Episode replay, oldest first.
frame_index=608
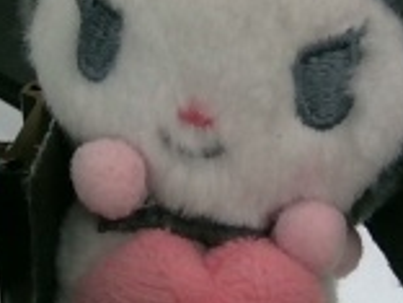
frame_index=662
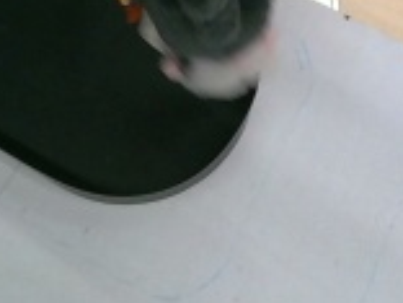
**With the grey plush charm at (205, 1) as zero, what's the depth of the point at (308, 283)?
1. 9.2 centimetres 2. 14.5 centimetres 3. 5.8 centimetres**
1

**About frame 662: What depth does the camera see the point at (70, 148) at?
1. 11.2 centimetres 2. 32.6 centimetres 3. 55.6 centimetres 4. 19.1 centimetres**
2

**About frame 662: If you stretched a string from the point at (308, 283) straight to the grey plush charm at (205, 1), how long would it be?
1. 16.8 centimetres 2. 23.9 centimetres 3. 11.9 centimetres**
1

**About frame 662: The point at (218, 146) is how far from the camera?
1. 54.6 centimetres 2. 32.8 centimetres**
2

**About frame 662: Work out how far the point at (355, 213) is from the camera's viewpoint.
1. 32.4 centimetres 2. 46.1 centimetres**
1

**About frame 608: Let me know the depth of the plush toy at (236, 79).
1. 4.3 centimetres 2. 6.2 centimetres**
2

